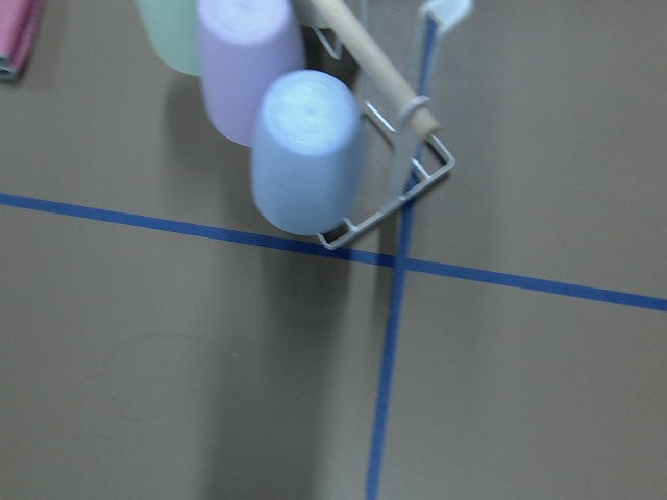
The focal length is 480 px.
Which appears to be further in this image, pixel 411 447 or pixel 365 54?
pixel 411 447

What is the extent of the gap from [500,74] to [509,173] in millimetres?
94

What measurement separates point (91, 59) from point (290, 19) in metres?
0.267

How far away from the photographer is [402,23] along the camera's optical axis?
447 millimetres

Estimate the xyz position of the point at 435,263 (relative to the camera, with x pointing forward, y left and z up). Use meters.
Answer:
(0.405, -0.085, -0.012)

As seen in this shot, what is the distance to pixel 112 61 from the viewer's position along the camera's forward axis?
44.8cm

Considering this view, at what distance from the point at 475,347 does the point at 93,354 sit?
0.316 meters

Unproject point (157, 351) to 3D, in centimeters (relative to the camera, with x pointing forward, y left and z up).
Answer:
(39.9, 14.6, -8.6)

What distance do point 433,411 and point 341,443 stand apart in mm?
77

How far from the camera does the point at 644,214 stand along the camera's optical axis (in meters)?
0.407

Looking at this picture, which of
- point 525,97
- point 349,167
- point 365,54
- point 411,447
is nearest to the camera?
point 365,54

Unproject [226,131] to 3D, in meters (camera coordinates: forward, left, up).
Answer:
(0.354, 0.079, 0.086)

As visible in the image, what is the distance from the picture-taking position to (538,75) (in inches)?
17.06

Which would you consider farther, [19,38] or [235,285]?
[19,38]

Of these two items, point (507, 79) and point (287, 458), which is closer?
point (287, 458)

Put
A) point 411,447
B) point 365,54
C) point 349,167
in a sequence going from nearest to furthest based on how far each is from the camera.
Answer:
point 365,54, point 349,167, point 411,447

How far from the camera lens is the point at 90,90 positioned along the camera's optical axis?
444 mm

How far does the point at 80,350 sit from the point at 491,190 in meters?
0.373

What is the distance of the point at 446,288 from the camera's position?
401 mm

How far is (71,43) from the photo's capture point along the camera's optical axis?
453 mm

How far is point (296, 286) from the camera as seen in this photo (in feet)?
1.329

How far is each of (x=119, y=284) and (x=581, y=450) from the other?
0.399m

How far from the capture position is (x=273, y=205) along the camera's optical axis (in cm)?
31.5
